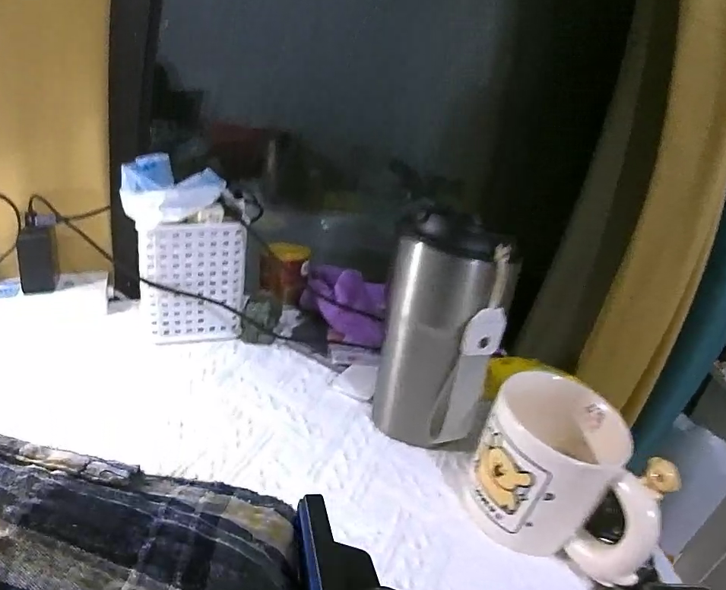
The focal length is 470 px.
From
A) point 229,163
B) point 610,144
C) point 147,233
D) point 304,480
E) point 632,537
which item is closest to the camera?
point 632,537

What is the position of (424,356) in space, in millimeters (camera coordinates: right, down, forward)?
(40, 39, 302)

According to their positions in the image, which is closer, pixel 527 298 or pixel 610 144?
pixel 610 144

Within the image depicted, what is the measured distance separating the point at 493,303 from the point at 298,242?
0.310 m

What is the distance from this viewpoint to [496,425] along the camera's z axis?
266mm

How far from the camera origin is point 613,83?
0.540 meters

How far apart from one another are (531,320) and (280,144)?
1.373 feet

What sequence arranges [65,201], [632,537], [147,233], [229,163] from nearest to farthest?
[632,537], [147,233], [65,201], [229,163]

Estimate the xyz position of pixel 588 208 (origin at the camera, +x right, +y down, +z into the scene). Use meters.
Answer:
(0.308, -0.128, 0.581)

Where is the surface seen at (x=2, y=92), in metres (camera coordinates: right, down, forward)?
(-0.329, -0.225, 0.329)

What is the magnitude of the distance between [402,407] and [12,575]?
29.1 cm

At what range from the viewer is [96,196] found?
41.5cm

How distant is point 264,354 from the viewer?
41.1 cm

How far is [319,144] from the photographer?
508 millimetres

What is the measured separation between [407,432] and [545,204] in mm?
425

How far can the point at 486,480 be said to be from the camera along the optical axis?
0.875 ft

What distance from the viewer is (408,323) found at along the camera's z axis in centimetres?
30.4

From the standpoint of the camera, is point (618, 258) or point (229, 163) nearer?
point (229, 163)

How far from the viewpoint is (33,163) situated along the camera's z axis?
37.6 centimetres

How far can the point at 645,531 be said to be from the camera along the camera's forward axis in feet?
0.691

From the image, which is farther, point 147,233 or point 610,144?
point 610,144

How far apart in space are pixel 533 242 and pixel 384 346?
0.395m

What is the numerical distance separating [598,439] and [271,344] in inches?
11.56
